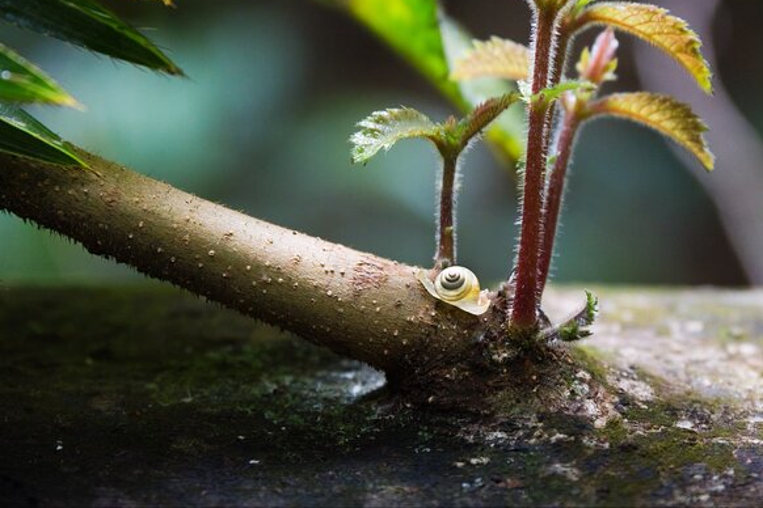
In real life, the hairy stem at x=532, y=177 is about 6.4 centimetres long.
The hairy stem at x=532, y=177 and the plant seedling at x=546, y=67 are 2.2 centimetres apart.
